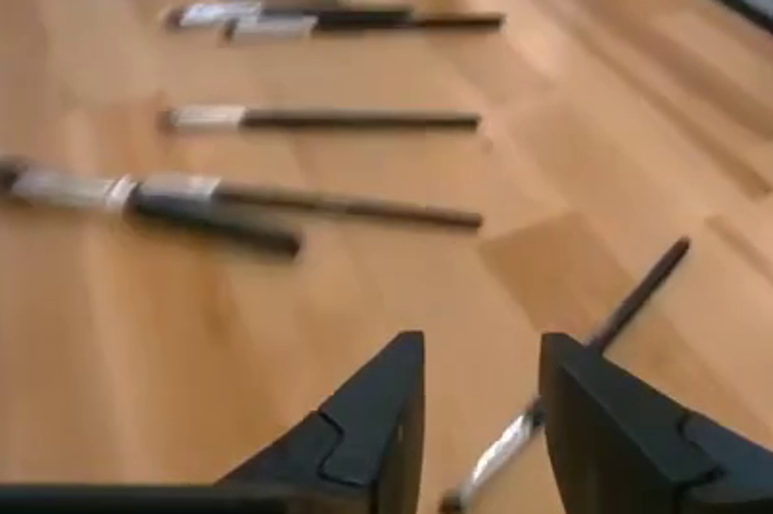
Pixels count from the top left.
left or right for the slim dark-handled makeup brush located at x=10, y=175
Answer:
left
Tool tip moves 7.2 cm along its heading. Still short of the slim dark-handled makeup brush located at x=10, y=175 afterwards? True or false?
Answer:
true
